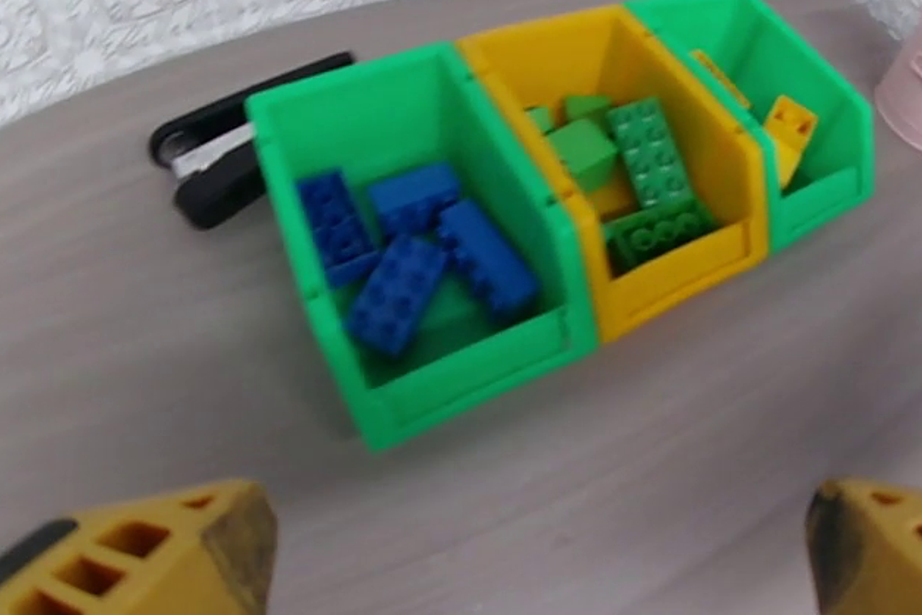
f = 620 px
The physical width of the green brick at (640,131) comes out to 3.2 centimetres.
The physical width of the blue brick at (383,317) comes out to 3.3 centimetres.
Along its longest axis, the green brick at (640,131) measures 6.4 centimetres.
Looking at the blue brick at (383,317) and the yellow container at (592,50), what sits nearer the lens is the blue brick.
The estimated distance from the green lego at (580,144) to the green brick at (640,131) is 3.8 centimetres.
